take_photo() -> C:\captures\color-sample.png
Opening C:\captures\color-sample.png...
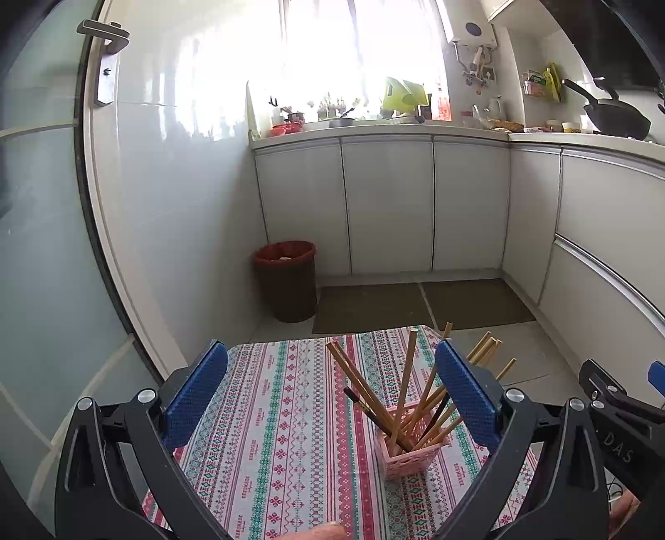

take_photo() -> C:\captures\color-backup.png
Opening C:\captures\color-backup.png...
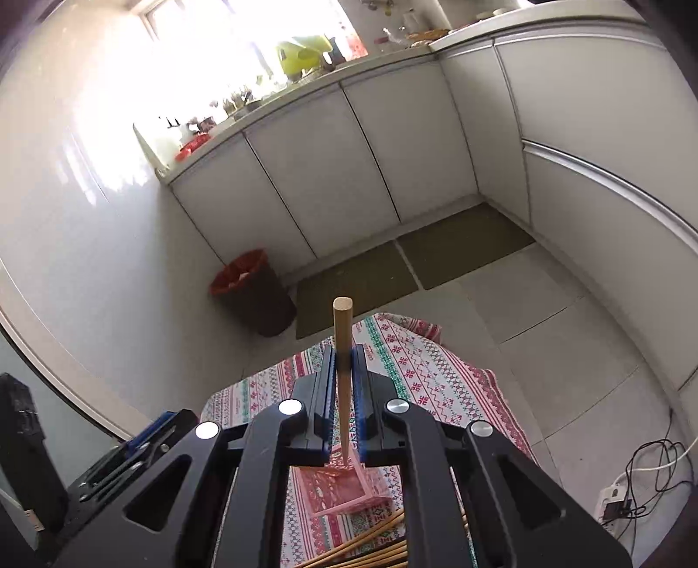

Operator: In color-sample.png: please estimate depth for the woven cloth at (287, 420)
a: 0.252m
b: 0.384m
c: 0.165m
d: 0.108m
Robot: b
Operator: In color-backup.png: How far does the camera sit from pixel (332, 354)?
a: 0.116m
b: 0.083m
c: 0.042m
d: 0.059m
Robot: a
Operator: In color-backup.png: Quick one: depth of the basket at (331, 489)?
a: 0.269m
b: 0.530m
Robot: a
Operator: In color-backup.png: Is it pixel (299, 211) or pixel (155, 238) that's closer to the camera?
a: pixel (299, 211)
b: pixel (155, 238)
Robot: b
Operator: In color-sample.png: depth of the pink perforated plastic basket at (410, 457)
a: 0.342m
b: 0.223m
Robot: b
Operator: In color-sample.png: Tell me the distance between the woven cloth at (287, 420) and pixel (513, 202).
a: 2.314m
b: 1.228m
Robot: b
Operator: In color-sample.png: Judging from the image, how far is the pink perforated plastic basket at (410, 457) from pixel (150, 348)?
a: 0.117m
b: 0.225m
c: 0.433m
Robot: c
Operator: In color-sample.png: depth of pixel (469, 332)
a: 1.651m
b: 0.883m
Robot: b
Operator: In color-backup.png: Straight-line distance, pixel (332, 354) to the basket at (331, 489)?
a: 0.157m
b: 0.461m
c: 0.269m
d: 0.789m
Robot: c
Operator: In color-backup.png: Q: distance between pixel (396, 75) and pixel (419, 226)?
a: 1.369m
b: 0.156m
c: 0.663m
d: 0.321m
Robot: c
